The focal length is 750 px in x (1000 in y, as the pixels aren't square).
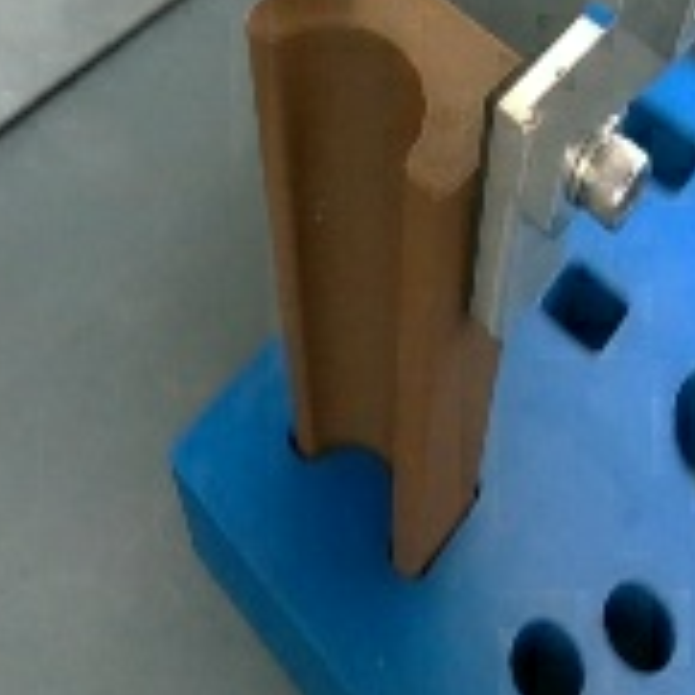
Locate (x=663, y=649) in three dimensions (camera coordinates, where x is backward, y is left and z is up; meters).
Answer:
(-0.196, -0.084, -0.060)

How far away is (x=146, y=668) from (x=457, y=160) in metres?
0.176

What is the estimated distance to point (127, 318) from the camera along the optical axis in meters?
0.297

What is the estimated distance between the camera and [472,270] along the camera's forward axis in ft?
0.421

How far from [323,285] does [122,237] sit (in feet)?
0.548

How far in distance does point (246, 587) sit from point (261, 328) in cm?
9.7

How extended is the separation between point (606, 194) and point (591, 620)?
111mm

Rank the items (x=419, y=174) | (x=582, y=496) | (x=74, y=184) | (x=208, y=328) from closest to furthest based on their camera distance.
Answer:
(x=419, y=174) → (x=582, y=496) → (x=208, y=328) → (x=74, y=184)

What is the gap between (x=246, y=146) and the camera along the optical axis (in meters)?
0.341

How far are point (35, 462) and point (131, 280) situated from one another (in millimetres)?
67

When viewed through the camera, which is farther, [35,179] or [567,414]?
[35,179]

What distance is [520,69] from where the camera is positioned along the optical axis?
117 millimetres

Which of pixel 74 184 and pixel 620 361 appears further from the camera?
pixel 74 184

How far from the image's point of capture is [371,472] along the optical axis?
0.693 ft

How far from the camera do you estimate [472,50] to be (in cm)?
12.5

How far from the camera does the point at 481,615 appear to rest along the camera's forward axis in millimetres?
193

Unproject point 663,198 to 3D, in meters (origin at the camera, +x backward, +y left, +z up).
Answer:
(-0.258, -0.111, 0.039)

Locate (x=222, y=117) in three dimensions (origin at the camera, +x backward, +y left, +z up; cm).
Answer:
(-34.9, 5.8, 8.1)

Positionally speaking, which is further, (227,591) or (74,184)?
(74,184)

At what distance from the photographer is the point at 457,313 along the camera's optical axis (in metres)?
0.133

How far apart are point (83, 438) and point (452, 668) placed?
0.503ft

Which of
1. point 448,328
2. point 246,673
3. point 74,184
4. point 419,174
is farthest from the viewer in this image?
point 74,184

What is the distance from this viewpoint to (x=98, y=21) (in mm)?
365
